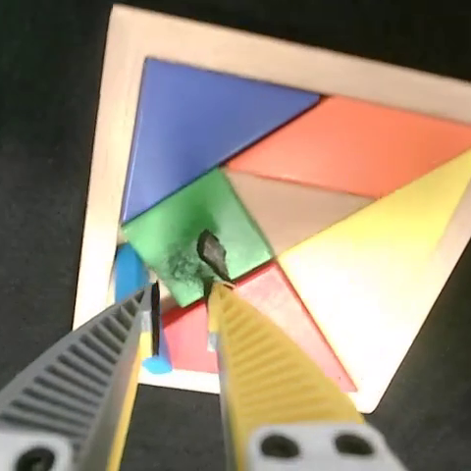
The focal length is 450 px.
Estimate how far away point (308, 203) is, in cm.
13.2
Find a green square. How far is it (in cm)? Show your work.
Position in the image: (177, 231)
Edge pixels: (151, 270), (247, 210)
Span in the image = sqrt((247 - 151)**2 + (270 - 210)**2) = 113 px
Actual span ~ 3.5 cm
Distance = focal length * actual span / span in the image = 450 * 3.5 / 113 = 13.9 cm
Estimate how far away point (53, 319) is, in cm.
15.9
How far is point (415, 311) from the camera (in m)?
0.15
